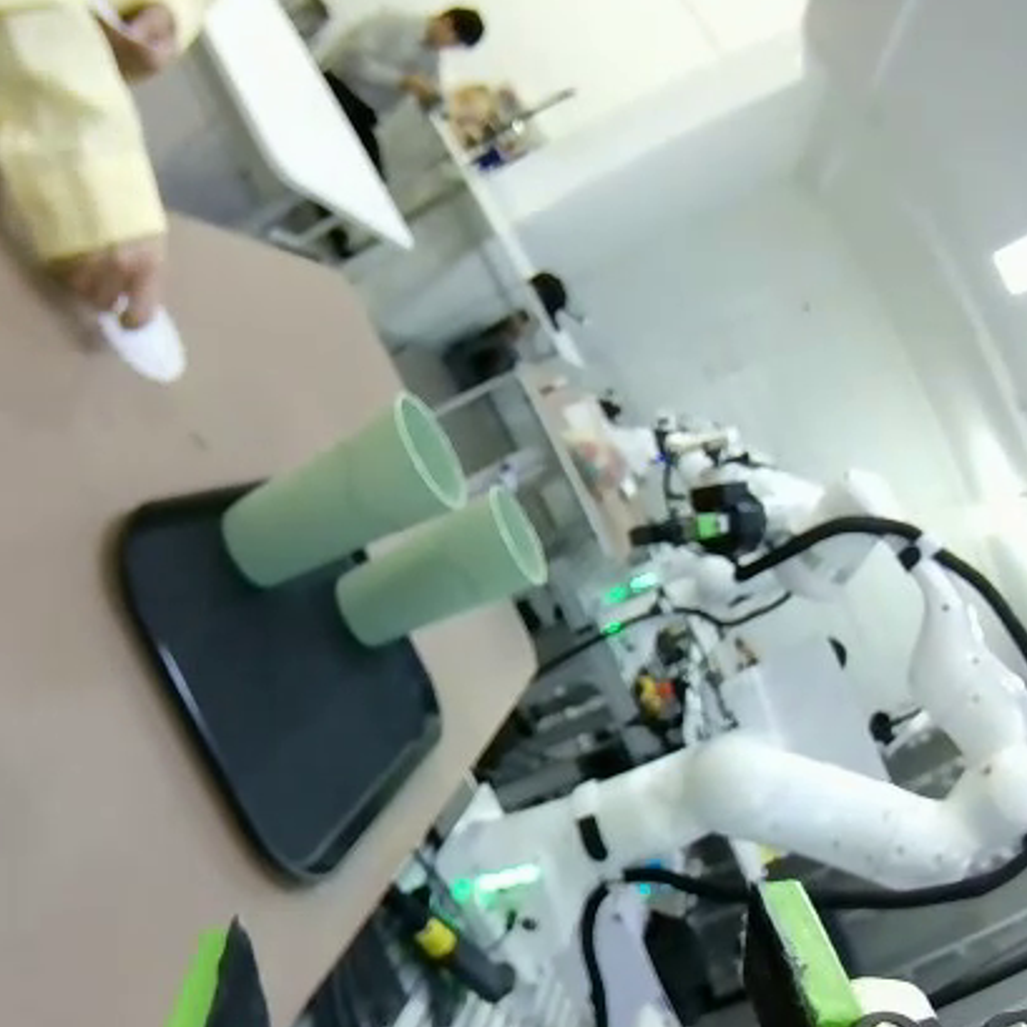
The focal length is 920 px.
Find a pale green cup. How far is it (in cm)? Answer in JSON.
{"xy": [475, 558], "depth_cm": 70.4}
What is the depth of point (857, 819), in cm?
90.1
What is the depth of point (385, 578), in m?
0.736
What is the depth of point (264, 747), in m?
0.577
